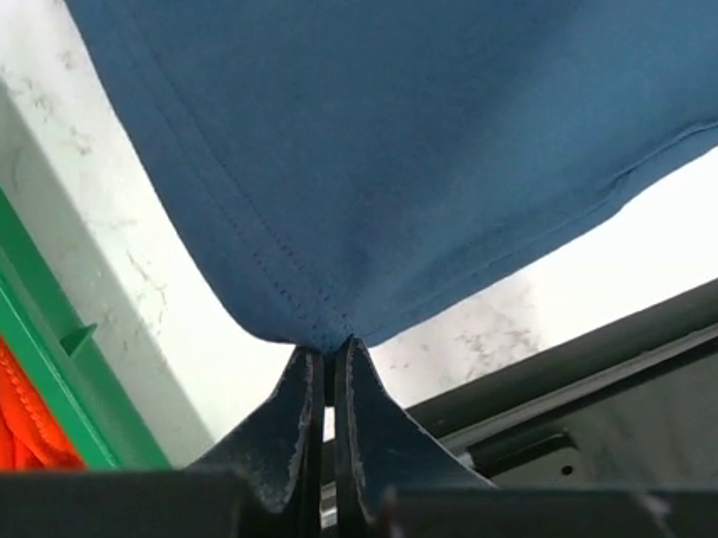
camera depth of the spot at x=9, y=358 (inches):
8.7
real distance the spot at x=611, y=330 to the spot at x=587, y=456 (inches):
2.7
the spot at x=611, y=330 rearward offset from the spot at x=254, y=441 (inches):
9.3
estimated depth of the spot at x=587, y=456 (inches):
13.4
the spot at x=609, y=251 z distance from camera (inches):
12.1
sensor-to-spot at x=658, y=19 distance (inches):
10.0
the spot at x=113, y=31 depth value (inches):
8.8
